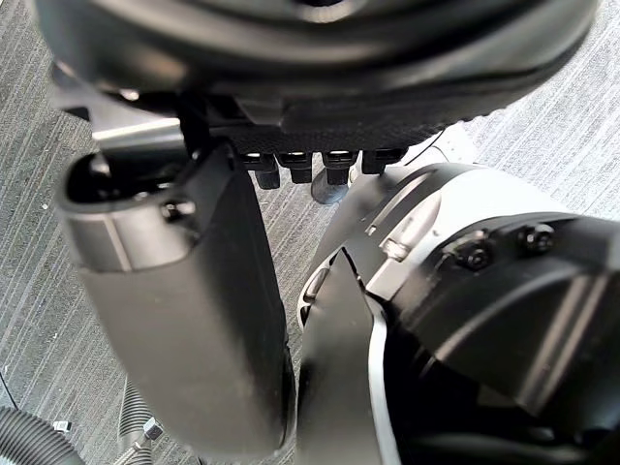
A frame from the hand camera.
1. Is the spot at pixel (294, 146) in front of the spot at pixel (580, 154), as seen from the camera?
Yes
2. Estimate the camera's range to the spot at pixel (439, 309). (Unit: m)
0.081 metres
3. how far away is the spot at pixel (383, 125) from the camera in this shot
(Unit: m)
0.062 metres
4. I want to know how far the spot at pixel (261, 143) is from the camera. (Unit: m)
0.085 metres
5. How far back from the lens is the spot at pixel (583, 260), in m?
0.075 metres
